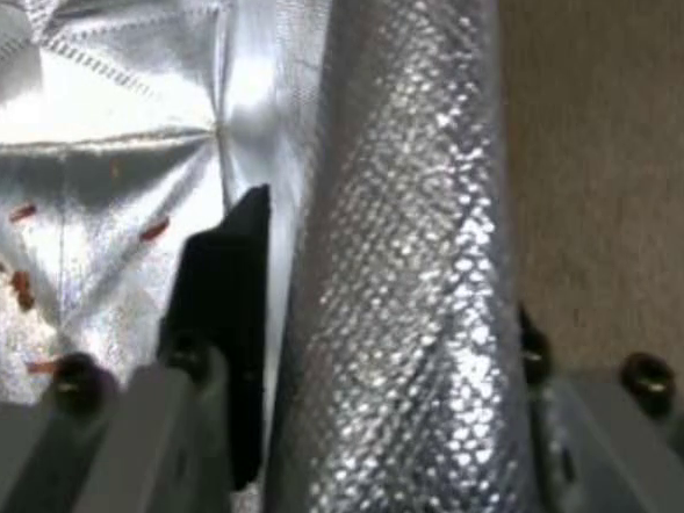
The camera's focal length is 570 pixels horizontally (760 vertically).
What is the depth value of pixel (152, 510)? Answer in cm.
7.4 centimeters
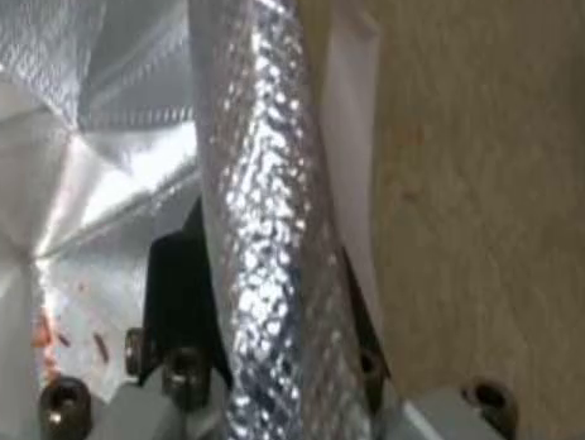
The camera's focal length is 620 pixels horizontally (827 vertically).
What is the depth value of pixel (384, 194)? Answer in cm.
56.9 centimeters
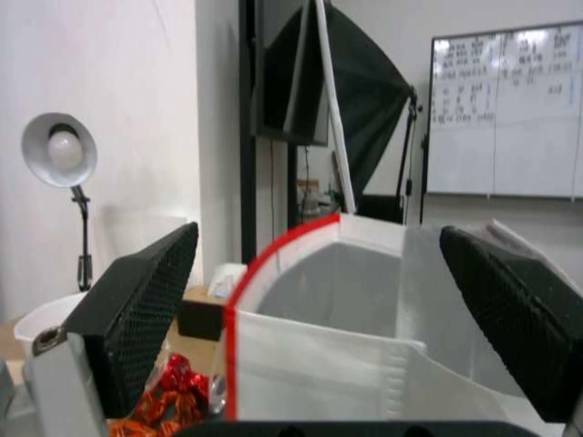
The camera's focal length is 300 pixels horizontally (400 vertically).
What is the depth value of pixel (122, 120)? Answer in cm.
84.1 centimeters
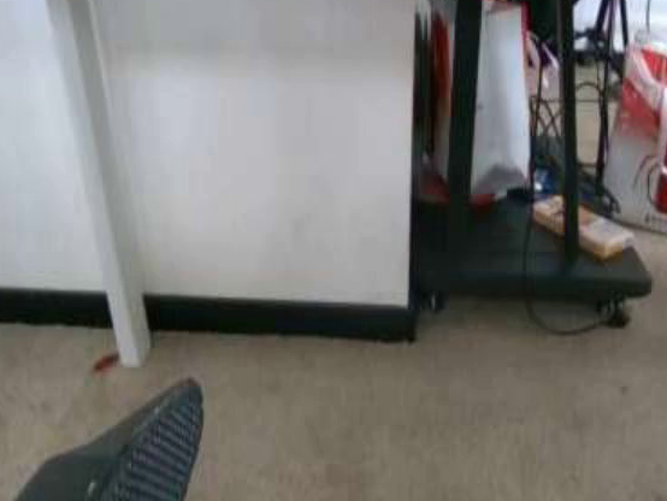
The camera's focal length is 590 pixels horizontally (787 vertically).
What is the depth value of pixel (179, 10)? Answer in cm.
82.6 centimeters
